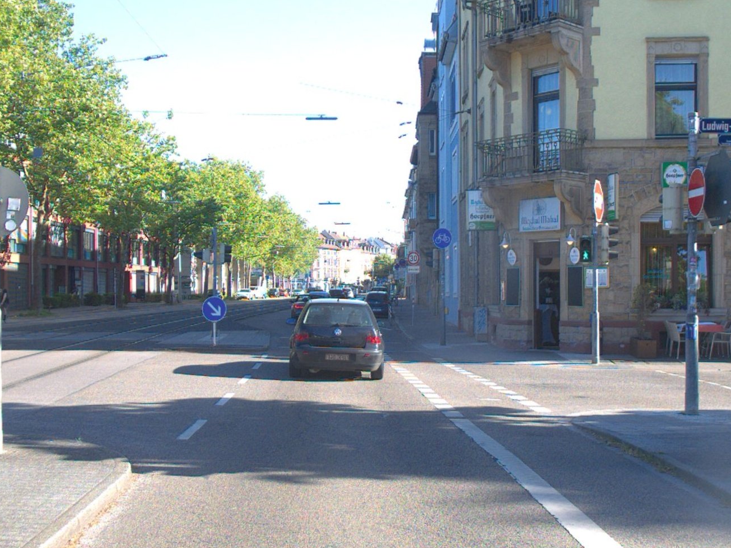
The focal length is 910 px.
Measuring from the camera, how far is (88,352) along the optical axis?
2152 cm

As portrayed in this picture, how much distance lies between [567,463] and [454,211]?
32.6 meters

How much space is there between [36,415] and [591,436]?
21.3 feet

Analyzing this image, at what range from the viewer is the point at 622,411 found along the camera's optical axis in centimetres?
1242

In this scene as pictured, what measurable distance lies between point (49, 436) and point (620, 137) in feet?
57.1

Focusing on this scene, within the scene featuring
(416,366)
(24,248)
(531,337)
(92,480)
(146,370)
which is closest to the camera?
(92,480)

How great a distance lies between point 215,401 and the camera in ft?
41.0

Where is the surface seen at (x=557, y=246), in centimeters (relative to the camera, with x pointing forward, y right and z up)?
(2395, 504, 69)

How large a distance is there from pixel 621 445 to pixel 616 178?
44.4 feet

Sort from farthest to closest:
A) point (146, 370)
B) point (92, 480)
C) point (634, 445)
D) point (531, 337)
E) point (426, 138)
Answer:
point (426, 138) → point (531, 337) → point (146, 370) → point (634, 445) → point (92, 480)

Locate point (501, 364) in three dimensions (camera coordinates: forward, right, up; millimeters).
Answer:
(20739, 3097, -1963)

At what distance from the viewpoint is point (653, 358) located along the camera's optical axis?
21.7m

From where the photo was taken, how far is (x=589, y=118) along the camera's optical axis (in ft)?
75.4

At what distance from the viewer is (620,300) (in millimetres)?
22865

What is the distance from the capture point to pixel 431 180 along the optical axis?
54.2 meters

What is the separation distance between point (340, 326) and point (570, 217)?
985cm

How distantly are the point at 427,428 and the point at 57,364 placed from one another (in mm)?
10047

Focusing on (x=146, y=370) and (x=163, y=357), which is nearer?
(x=146, y=370)

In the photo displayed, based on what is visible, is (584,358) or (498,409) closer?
(498,409)

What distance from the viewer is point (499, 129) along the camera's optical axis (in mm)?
26245

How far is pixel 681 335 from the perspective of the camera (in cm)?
2176

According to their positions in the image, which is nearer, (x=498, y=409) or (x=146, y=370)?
(x=498, y=409)

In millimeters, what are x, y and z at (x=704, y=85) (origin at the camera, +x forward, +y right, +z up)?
(22731, 8406, 4454)
